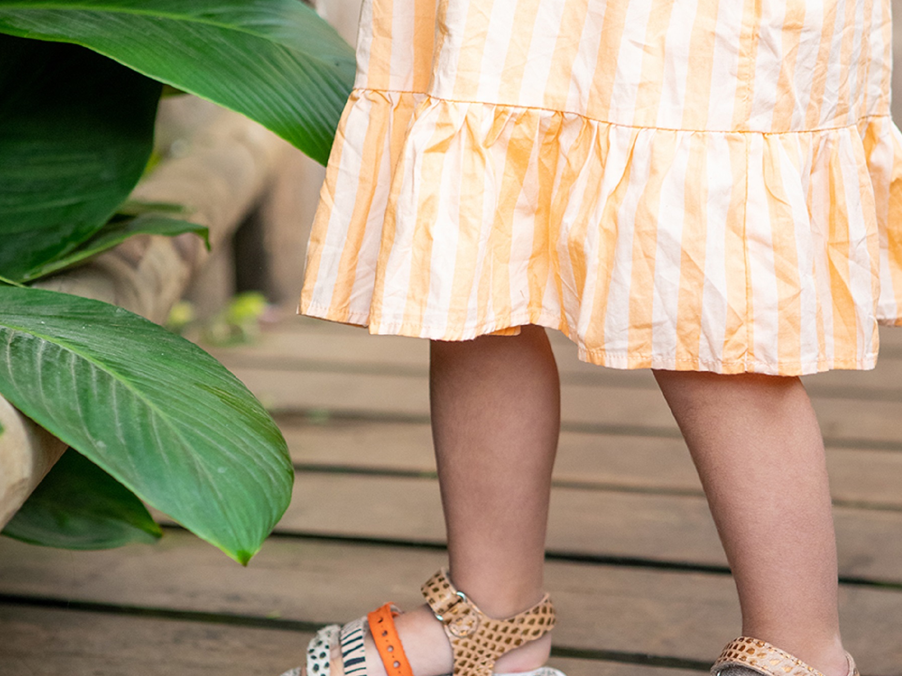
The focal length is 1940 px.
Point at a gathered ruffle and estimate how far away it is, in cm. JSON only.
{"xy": [624, 234], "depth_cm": 99.0}
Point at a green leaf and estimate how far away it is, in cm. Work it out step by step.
Position in the image: (121, 234)
Edge pixels: (28, 276), (202, 224)
Apparent span = √((202 - 28)² + (276 - 224)²) = 182 px
Actual span ≈ 12.0 cm
Depth = focal length · actual span / apparent span = 1940 · 12.0 / 182 = 127.9 cm
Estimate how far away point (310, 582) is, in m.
1.355
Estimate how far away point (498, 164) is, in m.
1.015
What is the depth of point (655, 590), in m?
1.341
